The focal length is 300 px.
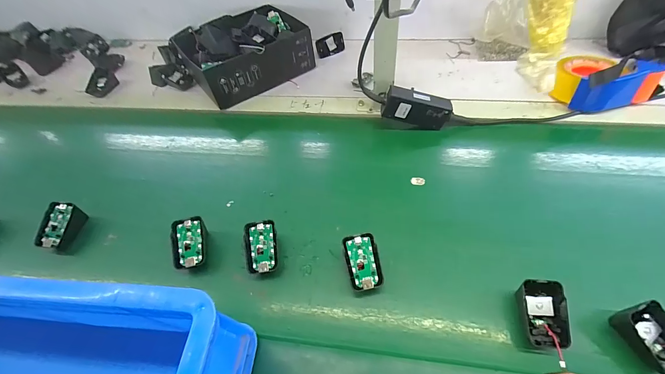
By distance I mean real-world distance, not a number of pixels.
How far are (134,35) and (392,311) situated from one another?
1.008 meters

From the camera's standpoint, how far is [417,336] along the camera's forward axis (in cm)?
35.8

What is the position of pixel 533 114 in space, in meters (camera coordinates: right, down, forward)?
(0.368, -0.133, 0.545)

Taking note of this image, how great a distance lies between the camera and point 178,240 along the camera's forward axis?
43.4 centimetres

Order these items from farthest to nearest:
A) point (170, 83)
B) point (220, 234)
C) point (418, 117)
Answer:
point (170, 83) > point (418, 117) > point (220, 234)

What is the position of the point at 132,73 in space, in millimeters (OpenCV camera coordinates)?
(-493, -281, 766)

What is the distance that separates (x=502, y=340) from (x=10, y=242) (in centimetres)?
82.9

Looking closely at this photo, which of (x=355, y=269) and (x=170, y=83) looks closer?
(x=355, y=269)

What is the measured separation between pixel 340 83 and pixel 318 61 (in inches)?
4.44

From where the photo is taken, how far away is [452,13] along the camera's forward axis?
69.1 centimetres

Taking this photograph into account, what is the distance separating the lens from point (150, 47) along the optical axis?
33.18 inches

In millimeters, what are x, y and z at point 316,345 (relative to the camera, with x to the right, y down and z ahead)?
(-19, 186, 360)

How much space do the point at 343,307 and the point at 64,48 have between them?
3.531 ft

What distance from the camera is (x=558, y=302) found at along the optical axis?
0.341 meters

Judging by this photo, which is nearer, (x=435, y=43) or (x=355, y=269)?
(x=355, y=269)

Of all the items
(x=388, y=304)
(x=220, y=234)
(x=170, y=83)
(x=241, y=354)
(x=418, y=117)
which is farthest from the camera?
(x=170, y=83)

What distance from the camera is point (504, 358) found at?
13.10 inches

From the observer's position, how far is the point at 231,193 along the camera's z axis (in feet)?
1.669

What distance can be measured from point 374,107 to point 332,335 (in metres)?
0.411

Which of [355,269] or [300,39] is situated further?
[300,39]

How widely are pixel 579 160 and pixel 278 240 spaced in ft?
1.629

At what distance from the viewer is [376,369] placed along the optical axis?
1.110 feet

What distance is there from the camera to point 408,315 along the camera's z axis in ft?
1.226
